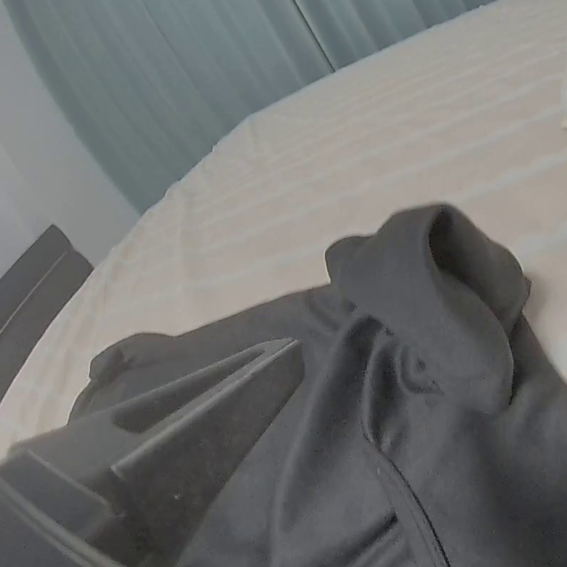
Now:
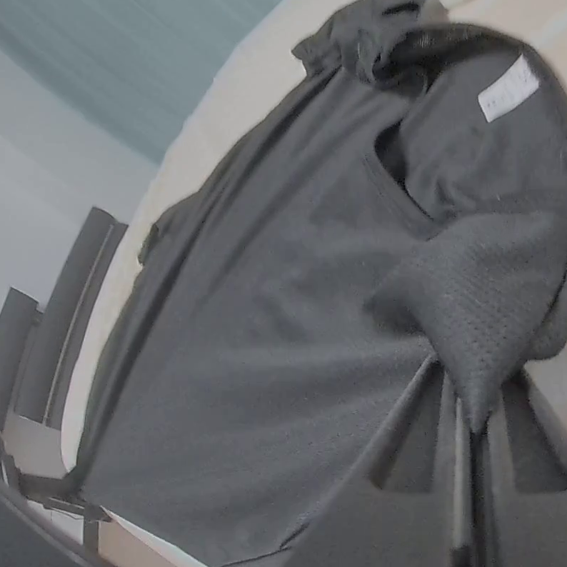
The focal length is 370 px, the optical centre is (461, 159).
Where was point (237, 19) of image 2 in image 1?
[255, 87]
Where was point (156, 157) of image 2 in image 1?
[133, 196]
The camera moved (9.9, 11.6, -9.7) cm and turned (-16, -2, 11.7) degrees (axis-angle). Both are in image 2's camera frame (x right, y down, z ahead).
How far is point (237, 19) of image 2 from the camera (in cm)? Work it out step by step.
Match in image 1: (255, 87)
Lens distortion: too large to triangulate
Depth by eye ≈ 153.2 cm
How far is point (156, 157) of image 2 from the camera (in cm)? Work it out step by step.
Match in image 1: (133, 196)
Lens distortion: too large to triangulate
Depth by eye ≈ 201.7 cm
